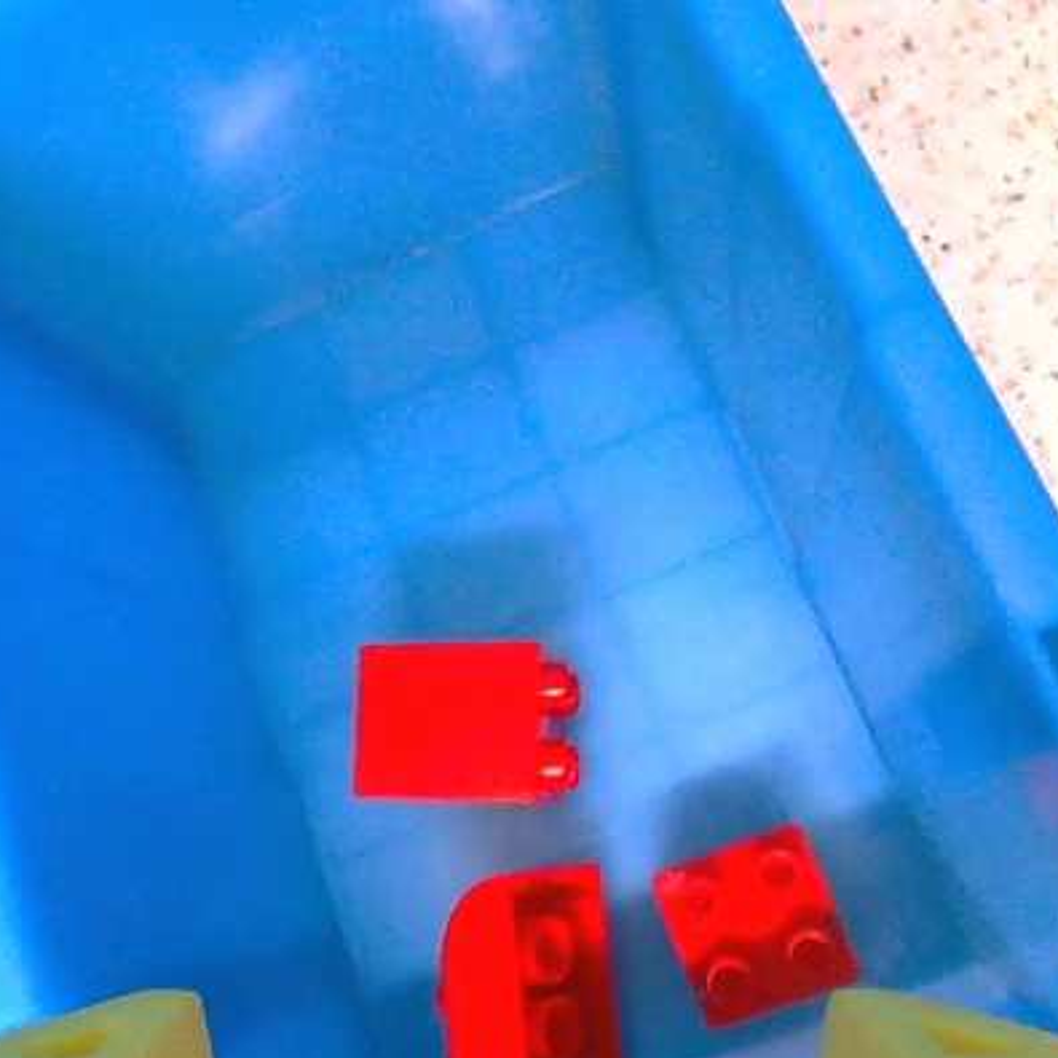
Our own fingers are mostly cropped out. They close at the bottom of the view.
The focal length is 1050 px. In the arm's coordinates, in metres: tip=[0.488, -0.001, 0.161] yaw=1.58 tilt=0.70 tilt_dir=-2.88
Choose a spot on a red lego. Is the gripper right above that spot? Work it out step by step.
Red lego: at (751, 912)
Going straight down, the gripper lands at: (646, 949)
Error right in the picture: about 0.022 m
Error up in the picture: about 0.008 m
Picture right, in the arm's axes = (cos(yaw), sin(yaw)) = (cos(1.58), sin(1.58)) = (-0.009, 1.000)
Picture up, in the arm's axes = (-sin(yaw), cos(yaw)) = (-1.000, -0.009)
Move = error right * picture right + error up * picture up = 0.022 * (-0.009, 1.000) + 0.008 * (-1.000, -0.009) = (-0.008, 0.022) m
Goal = tip + move = (0.488, -0.001) + (-0.008, 0.022) = (0.480, 0.021) m
Length of the move = sqrt((-0.008)^2 + 0.022^2) = 0.023 m
Lined up (within 0.02 m)? 0.023 >= 0.02, so no
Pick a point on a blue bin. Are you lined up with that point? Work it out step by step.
Blue bin: at (132, 360)
Going straight down, the gripper lands at: (646, 949)
Error right in the picture: about -0.118 m
Error up in the picture: about 0.141 m
Picture right, in the arm's axes = (cos(yaw), sin(yaw)) = (cos(1.58), sin(1.58)) = (-0.009, 1.000)
Picture up, in the arm's axes = (-sin(yaw), cos(yaw)) = (-1.000, -0.009)
Move = error right * picture right + error up * picture up = -0.118 * (-0.009, 1.000) + 0.141 * (-1.000, -0.009) = (-0.140, -0.119) m
Goal = tip + move = (0.488, -0.001) + (-0.140, -0.119) = (0.348, -0.120) m
Length of the move = sqrt((-0.140)^2 + (-0.119)^2) = 0.184 m
Lined up (within 0.02 m)? 0.184 >= 0.02, so no
